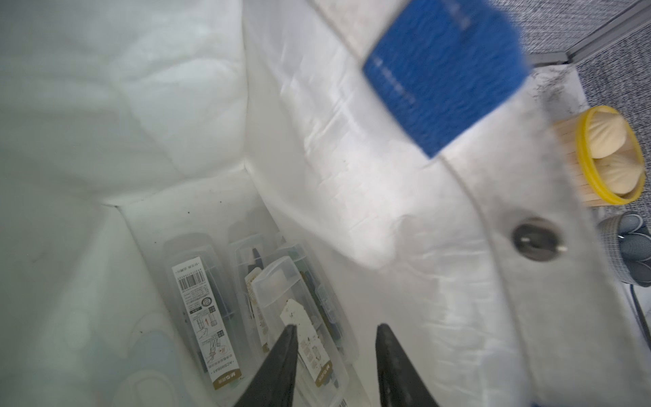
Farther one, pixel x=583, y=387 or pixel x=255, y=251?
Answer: Pixel x=255, y=251.
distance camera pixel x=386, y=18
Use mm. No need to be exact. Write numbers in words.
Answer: Sixty-eight millimetres.
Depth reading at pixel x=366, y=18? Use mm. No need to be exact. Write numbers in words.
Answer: Seventy millimetres.
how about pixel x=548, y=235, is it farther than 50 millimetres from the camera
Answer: Yes.
